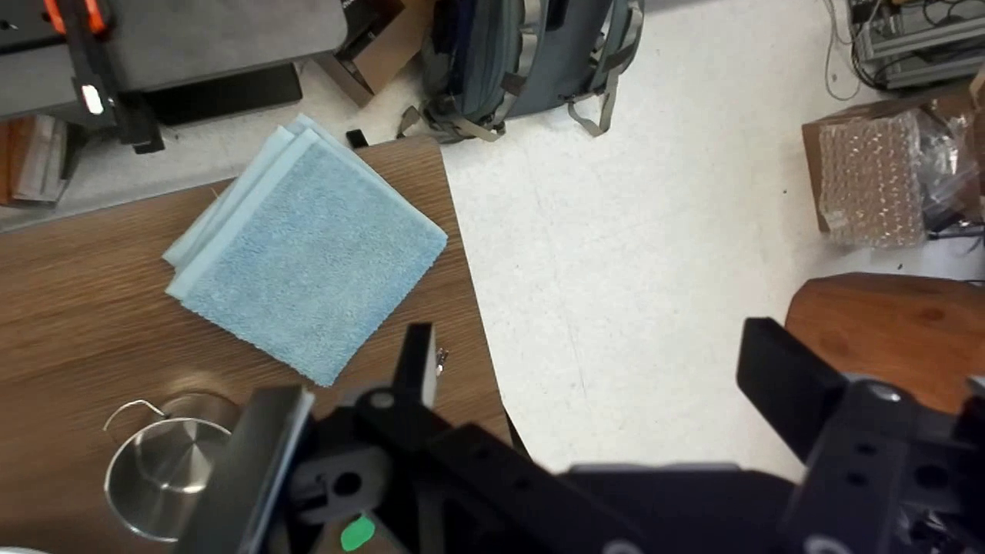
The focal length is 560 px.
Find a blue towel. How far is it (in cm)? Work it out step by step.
Location: (323, 248)
Endpoints: (245, 340), (378, 176)
Apparent size = sqrt((378 - 245)**2 + (340 - 176)**2) = 211 px
Physical size ~ 17.1 cm
Depth = focal length * physical size / apparent size = 560 * 17.1 / 211 = 45.4 cm
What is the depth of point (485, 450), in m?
0.090
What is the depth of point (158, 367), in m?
0.459
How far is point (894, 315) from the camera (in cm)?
131.1
